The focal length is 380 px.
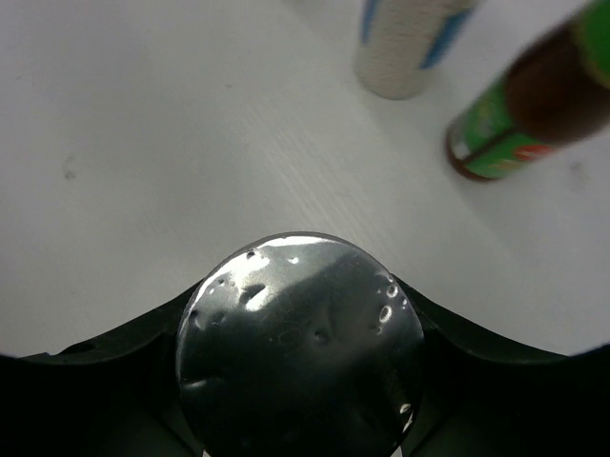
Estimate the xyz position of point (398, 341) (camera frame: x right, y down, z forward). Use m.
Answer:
(0.022, 0.026, 0.084)

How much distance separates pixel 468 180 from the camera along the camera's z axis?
0.26 m

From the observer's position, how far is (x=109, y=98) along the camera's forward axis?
266 millimetres

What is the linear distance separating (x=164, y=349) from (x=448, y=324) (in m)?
0.07

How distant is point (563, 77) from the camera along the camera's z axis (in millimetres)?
146

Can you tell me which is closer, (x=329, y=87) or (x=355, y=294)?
(x=355, y=294)

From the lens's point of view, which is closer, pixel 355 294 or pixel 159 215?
pixel 355 294

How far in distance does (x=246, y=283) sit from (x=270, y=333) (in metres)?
0.01

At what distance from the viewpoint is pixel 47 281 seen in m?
0.25

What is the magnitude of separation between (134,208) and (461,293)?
0.23m

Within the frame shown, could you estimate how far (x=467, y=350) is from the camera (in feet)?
0.23

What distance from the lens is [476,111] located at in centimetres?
20.9

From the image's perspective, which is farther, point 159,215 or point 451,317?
point 159,215

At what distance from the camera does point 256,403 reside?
82mm

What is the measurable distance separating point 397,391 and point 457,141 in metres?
0.19

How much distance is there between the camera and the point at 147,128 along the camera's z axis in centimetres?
26.3

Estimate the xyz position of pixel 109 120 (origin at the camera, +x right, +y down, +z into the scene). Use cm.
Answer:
(-13.7, -7.6, 26.4)
